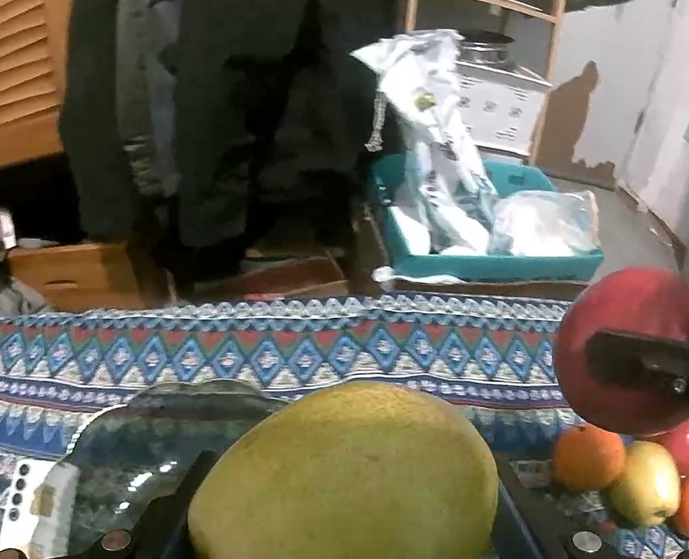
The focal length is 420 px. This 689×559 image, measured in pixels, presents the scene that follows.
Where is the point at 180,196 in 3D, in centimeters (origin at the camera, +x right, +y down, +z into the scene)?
(-21.9, -11.8, 52.2)

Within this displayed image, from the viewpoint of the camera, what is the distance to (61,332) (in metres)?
0.348

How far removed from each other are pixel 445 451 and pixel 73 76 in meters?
0.628

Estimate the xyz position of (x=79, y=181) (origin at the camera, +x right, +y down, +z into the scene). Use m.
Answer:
(-0.395, -0.164, 0.522)

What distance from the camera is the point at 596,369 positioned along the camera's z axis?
0.384ft

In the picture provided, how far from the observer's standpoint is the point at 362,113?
54.8 cm

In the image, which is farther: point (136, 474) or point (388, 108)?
point (388, 108)

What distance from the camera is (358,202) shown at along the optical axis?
0.656 m

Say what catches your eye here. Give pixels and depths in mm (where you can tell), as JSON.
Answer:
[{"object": "large green-yellow mango", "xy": [346, 514], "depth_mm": 60}, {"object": "patterned tablecloth", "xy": [285, 345], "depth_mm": 370}, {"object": "dark glass plate", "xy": [163, 433]}, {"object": "yellow apple", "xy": [646, 490], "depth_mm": 230}, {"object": "wooden shelf", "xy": [488, 1]}]

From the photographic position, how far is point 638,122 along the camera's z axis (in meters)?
1.451

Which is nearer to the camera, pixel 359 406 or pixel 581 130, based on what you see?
pixel 359 406

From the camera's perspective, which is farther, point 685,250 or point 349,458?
point 685,250

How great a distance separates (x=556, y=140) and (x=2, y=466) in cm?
195.4

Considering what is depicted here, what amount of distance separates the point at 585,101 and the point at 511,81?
1117 mm

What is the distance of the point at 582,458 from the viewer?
260 millimetres

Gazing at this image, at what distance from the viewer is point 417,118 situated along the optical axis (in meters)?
0.500

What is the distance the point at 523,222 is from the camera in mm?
586

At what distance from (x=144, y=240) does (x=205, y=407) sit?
1.920ft
